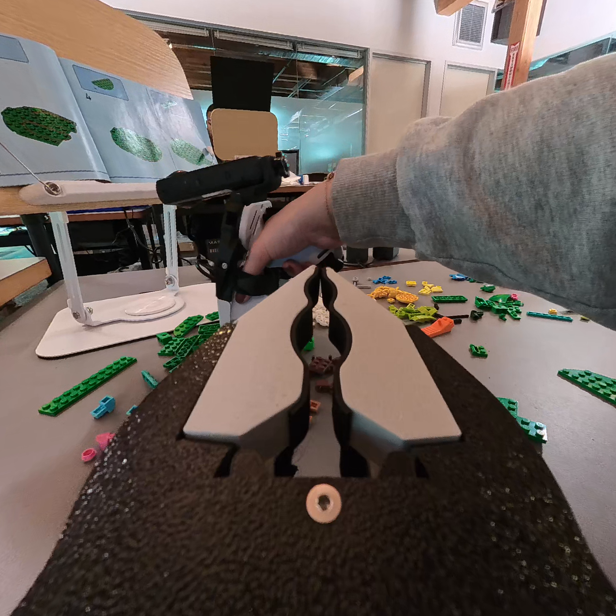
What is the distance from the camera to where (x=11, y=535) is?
0.164m

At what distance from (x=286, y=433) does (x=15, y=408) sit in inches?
11.75

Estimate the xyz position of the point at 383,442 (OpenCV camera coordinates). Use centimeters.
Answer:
(1.7, 3.0, 6.7)

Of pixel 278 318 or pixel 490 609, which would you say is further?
pixel 278 318

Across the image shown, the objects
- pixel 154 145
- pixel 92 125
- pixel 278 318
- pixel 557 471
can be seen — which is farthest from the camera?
pixel 154 145

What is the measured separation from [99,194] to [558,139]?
1.225 ft

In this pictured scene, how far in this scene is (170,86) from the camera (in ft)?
1.397

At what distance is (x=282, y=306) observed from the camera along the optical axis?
10.4 cm

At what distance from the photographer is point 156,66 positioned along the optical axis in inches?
16.13

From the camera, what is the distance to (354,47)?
349.9 centimetres

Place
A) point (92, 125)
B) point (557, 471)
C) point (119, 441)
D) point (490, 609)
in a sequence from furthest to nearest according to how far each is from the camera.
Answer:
point (92, 125)
point (557, 471)
point (119, 441)
point (490, 609)

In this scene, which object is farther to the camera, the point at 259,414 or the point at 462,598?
the point at 259,414

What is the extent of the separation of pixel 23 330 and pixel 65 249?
0.463 ft

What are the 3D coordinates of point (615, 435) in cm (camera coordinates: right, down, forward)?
(21.6, 9.0, 20.0)

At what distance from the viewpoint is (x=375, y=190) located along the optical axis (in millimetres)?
202

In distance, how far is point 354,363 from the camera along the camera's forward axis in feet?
0.268

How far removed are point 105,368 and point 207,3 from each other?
418.7 cm

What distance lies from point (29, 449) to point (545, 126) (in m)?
0.367

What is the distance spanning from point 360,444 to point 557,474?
0.188 meters

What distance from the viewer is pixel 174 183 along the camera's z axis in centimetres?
28.1

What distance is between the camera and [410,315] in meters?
0.380

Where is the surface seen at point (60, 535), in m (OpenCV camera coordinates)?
(-0.127, 0.117, 0.162)

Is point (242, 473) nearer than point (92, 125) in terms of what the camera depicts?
Yes
